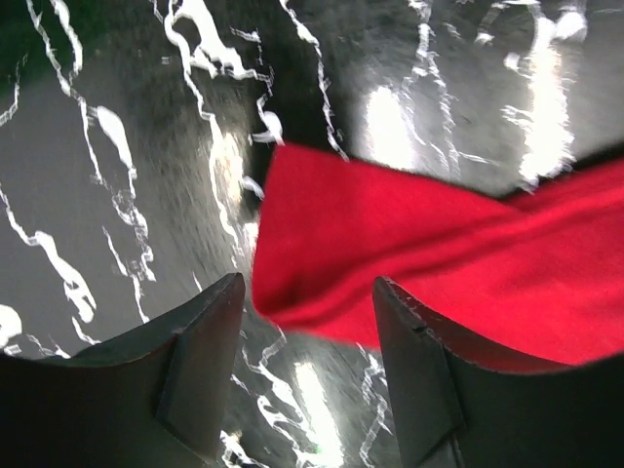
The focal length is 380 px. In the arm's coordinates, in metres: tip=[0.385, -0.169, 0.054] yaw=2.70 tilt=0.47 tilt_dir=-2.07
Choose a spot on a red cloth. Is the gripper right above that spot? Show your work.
Red cloth: at (525, 268)
Spot straight below the gripper: (307, 247)
Gap right in the image ~ 0.102 m
Gap up in the image ~ -0.005 m
Image right, in the arm's axes = (cos(yaw), sin(yaw)) = (cos(2.70), sin(2.70)) = (-0.904, 0.427)
Image up, in the arm's axes = (-sin(yaw), cos(yaw)) = (-0.427, -0.904)
Move = gap right * image right + gap up * image up = 0.102 * (-0.904, 0.427) + (-0.005) * (-0.427, -0.904) = (-0.090, 0.048) m
New position = tip + move = (0.385, -0.169) + (-0.090, 0.048) = (0.295, -0.121) m
Distance to move = sqrt((-0.090)**2 + 0.048**2) = 0.102 m
Lined up (within 0.02 m)? 0.102 >= 0.02, so no
